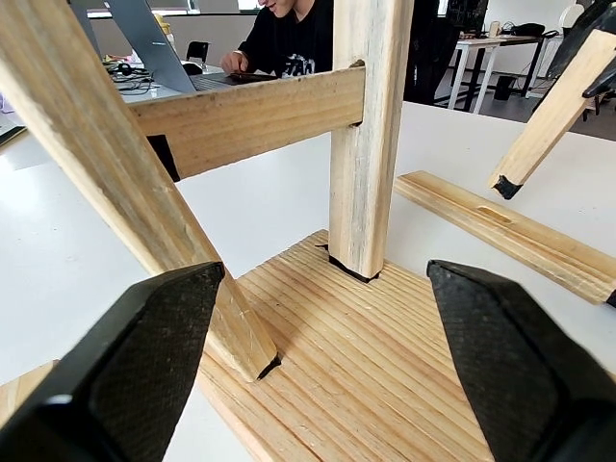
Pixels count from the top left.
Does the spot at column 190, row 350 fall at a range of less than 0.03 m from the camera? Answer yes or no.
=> No
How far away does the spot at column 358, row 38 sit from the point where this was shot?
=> About 0.142 m from the camera.
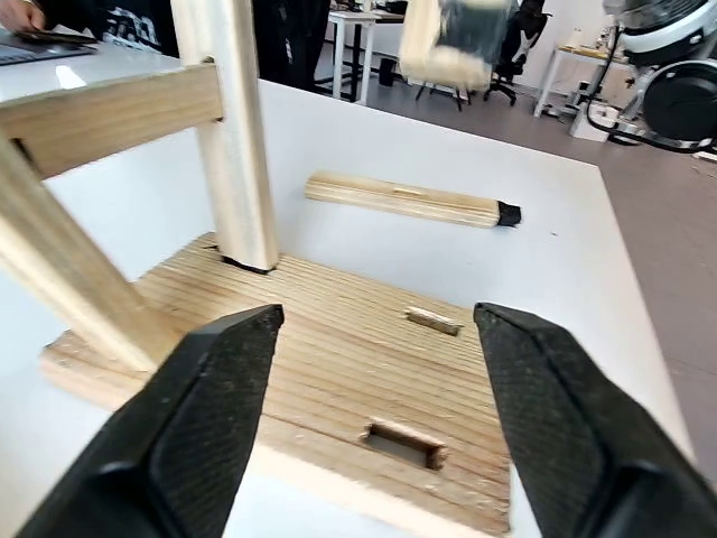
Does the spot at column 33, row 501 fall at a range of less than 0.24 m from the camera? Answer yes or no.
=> Yes
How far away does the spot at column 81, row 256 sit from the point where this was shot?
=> About 0.121 m from the camera.
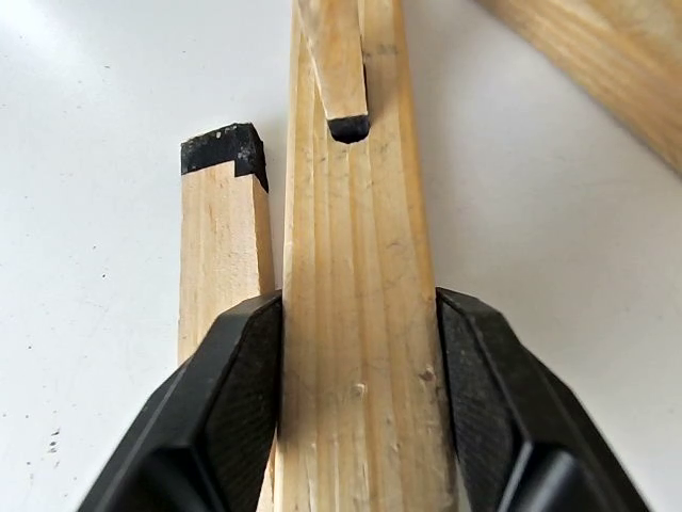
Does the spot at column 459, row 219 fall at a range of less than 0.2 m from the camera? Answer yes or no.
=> Yes
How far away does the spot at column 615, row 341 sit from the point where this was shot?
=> About 0.085 m from the camera.
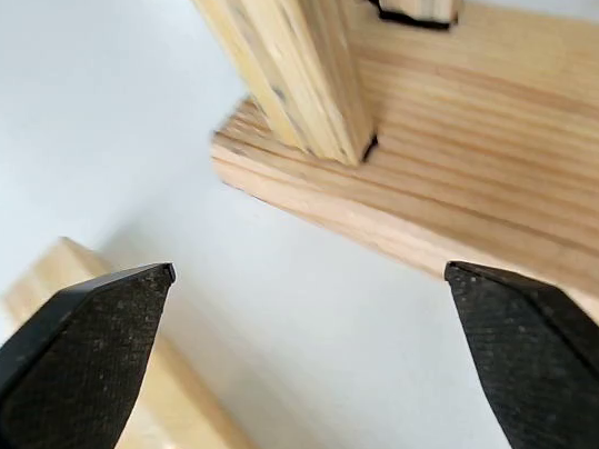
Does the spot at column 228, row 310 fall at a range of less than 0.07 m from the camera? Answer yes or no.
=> No
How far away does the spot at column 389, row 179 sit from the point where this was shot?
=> About 0.127 m from the camera.
